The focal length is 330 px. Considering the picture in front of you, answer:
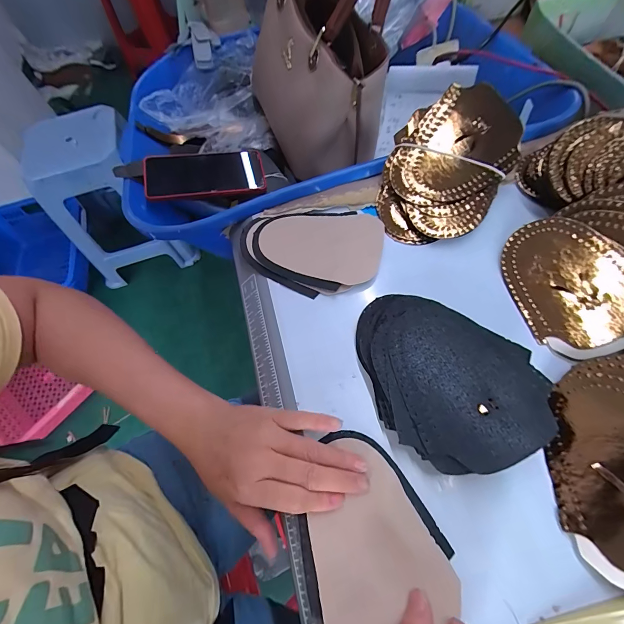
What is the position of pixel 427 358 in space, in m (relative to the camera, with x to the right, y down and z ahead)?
(0.093, 0.037, 0.265)

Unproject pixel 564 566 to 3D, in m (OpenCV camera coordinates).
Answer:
(0.171, 0.173, 0.223)

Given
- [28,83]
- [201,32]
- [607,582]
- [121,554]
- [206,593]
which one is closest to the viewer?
[607,582]

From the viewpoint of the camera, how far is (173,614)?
282 mm

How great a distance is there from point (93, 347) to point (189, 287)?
1080mm

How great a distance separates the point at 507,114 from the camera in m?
0.337

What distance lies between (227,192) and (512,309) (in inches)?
15.03

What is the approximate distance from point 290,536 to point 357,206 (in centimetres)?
32.7

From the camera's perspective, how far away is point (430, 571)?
221 millimetres

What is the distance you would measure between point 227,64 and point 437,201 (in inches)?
20.19

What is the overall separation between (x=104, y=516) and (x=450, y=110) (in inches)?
20.38

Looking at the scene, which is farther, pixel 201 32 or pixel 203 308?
pixel 203 308

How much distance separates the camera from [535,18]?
555mm

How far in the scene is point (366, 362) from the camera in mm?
283

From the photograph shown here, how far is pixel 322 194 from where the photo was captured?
38.7 cm

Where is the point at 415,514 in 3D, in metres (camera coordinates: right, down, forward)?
(0.075, 0.146, 0.238)

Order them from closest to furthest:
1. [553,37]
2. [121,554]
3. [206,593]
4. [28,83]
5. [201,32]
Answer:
[121,554] → [206,593] → [553,37] → [201,32] → [28,83]

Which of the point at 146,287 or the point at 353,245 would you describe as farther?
the point at 146,287

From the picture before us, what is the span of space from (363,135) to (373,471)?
0.433 m

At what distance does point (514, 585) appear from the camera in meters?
0.220

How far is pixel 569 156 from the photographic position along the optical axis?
0.311m

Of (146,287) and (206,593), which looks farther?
(146,287)

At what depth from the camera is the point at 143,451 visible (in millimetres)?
420
